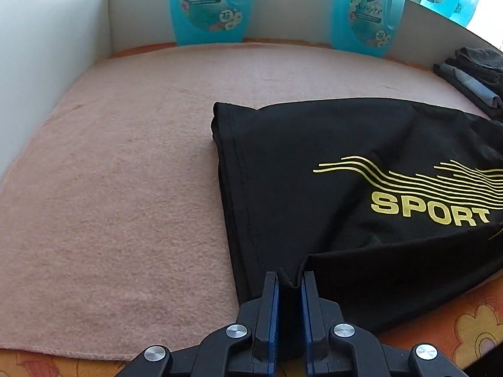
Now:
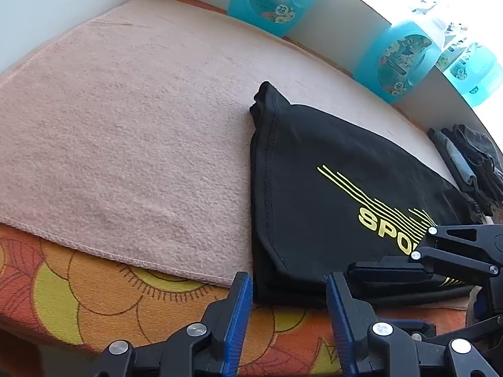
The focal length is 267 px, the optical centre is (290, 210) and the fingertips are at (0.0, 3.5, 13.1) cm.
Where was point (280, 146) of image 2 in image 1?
[254, 168]
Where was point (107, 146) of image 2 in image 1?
[78, 247]
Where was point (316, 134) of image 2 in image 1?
[298, 132]
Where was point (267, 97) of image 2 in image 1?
[220, 122]
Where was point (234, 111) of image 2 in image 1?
[196, 148]
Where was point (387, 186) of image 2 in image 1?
[399, 151]
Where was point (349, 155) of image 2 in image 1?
[345, 137]
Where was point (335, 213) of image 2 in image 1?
[341, 216]
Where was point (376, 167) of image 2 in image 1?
[380, 135]
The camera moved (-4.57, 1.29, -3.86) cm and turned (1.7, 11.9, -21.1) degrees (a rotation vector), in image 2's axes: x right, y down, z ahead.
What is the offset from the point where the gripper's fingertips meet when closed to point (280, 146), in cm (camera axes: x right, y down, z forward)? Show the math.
In image 1: (254, 168)
Lens distortion: small
With the camera's turn undone = (254, 168) rotated by (-1.7, -11.9, 21.1) degrees = (214, 153)
Shift in x = 214 − 280 = -66 px
Pixels from centre = 214 − 290 = -76 px
Depth = (focal length × move right − pixels from centre × move ahead) / shift = (267 × (-4.57) − (-76) × (-3.86)) / (-66) = (-1220.19 − 293.36) / (-66) = -1513.55 / (-66) = 22.9 cm
Right of the camera = (x − centre x) × depth / focal length = (280 − 290) × 22.9 / 267 = -0.9 cm
Down from the camera = (y − centre y) × depth / focal length = (146 − 210) × 22.9 / 267 = -5.5 cm
Offset = (right, down, depth) − fingertips = (-0.9, -5.5, 22.9) − (0.0, 3.5, 13.1) = (-0.9, -9.0, 9.8) cm
Between the fingers? no
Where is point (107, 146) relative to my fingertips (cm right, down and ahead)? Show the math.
In image 1: (78, 247)
Lens distortion: too large to triangulate
Depth ≈ 14.1 cm
Right of the camera ≈ -11.9 cm
Down from the camera ≈ -4.2 cm
Offset = (right, down, depth) − fingertips = (-11.9, -4.2, 14.1) − (0.0, 3.5, 13.1) = (-11.9, -7.7, 1.0) cm
Between the fingers? no
